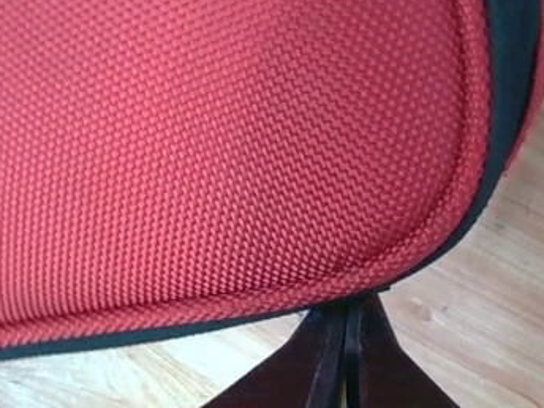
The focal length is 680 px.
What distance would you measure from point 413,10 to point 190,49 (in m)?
0.038

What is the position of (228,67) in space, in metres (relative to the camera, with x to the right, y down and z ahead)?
(-0.007, -0.023, 0.117)

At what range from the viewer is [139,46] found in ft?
0.403

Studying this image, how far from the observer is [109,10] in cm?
12.4

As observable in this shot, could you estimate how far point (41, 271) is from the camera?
0.139 m

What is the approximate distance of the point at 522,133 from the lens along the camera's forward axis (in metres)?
0.111

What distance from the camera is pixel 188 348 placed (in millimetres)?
258

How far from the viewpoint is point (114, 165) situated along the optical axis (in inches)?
5.06

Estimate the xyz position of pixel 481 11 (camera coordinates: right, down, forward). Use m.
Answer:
(0.032, -0.030, 0.102)

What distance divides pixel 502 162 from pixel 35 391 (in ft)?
0.800

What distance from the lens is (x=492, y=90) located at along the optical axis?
0.338ft

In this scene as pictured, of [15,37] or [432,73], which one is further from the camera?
[15,37]

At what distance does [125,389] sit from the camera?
0.901 ft

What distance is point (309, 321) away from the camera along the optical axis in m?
0.122

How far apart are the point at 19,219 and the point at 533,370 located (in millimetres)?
155

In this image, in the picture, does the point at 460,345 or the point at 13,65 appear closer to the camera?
the point at 13,65

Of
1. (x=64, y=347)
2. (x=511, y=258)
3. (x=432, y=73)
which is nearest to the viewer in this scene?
(x=432, y=73)

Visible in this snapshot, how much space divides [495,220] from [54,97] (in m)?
0.129

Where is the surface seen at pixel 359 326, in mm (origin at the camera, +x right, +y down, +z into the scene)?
(15, 21, 116)

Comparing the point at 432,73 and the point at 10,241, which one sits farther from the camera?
the point at 10,241

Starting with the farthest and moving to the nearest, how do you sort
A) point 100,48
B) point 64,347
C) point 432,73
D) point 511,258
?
1. point 511,258
2. point 64,347
3. point 100,48
4. point 432,73

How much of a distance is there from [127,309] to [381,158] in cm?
5.8
